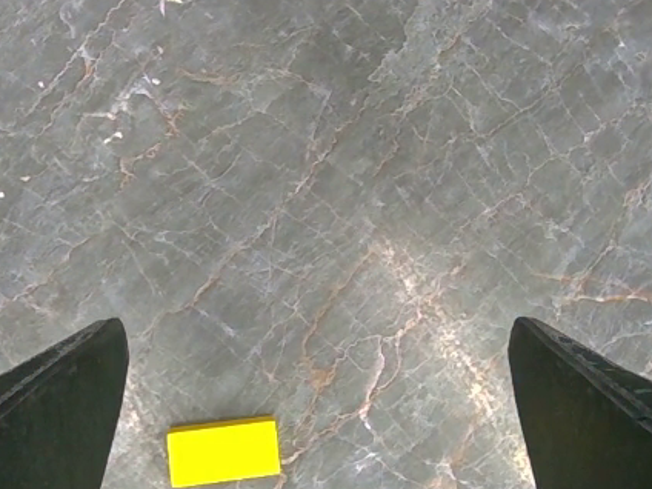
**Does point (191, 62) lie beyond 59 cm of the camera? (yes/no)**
No

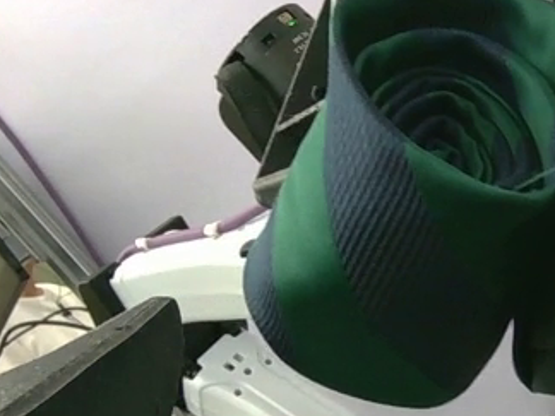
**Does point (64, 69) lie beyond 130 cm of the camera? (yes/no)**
No

